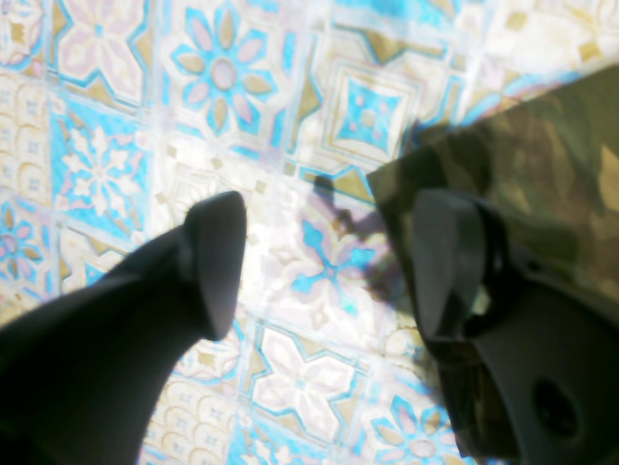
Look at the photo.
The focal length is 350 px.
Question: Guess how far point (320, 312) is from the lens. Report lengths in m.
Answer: 0.219 meters

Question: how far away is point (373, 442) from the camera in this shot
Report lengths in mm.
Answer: 229 millimeters

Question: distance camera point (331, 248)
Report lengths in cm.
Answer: 20.3 centimeters

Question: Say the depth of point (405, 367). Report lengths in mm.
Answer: 205 millimeters

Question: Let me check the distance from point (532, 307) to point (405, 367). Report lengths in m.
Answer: 0.151 meters

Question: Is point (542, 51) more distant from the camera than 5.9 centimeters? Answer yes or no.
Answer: yes

